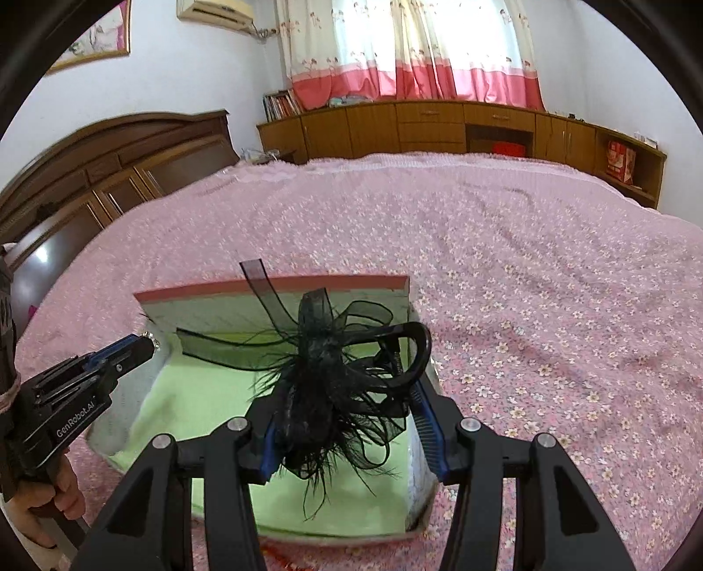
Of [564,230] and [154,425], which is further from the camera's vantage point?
[564,230]

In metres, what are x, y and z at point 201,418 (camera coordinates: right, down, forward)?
(-0.134, 0.101, 0.198)

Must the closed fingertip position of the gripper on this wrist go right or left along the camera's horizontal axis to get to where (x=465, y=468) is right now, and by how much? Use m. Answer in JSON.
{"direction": "right", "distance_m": 0.030}

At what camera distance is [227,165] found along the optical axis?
1.390 m

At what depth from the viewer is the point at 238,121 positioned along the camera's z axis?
62.31 inches

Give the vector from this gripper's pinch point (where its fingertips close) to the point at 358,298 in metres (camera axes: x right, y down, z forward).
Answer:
(0.003, -0.042, 0.063)

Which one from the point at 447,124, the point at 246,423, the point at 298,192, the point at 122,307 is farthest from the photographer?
the point at 447,124

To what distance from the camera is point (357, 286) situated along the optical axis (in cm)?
18.7

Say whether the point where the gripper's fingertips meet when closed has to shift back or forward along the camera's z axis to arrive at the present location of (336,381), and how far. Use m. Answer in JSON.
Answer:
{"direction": "back", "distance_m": 0.030}

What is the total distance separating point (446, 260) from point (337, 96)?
2226 mm

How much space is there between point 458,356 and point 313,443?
0.166m

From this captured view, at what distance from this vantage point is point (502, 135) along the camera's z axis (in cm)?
156.3

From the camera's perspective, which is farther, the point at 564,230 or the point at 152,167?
the point at 152,167

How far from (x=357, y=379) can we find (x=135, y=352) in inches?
6.56

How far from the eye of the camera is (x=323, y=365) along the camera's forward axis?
0.329 ft

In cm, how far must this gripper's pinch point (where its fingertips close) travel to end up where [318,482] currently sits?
8.9

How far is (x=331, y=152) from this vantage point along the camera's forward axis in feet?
6.173

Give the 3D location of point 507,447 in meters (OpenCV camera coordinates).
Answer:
(0.048, 0.044, 0.065)

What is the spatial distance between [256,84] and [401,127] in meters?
1.339

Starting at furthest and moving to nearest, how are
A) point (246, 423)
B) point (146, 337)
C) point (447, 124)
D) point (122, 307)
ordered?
point (447, 124), point (122, 307), point (146, 337), point (246, 423)

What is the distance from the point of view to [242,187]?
2.684ft

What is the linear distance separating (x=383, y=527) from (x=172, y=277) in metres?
0.472

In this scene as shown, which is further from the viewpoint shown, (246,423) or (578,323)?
(578,323)

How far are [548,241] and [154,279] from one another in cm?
65.1

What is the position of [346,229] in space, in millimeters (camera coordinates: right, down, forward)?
(-10, -114, 395)

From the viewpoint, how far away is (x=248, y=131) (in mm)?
1728

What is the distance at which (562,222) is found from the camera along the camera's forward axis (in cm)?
30.5
